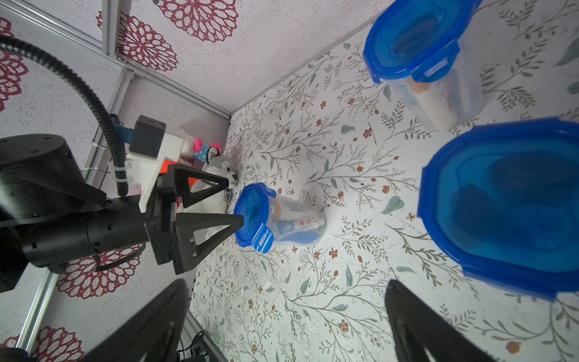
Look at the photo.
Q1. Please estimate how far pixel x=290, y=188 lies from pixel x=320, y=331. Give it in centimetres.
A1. Somewhere around 25.6 centimetres.

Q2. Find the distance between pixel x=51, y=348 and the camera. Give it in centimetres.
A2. I'd say 56.4 centimetres.

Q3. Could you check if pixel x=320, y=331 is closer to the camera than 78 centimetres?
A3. Yes

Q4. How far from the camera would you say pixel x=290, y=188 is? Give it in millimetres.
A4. Close to 469 millimetres.

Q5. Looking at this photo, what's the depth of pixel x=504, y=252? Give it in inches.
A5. Around 4.4 inches.

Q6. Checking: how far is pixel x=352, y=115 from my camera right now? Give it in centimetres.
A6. 38.8 centimetres.

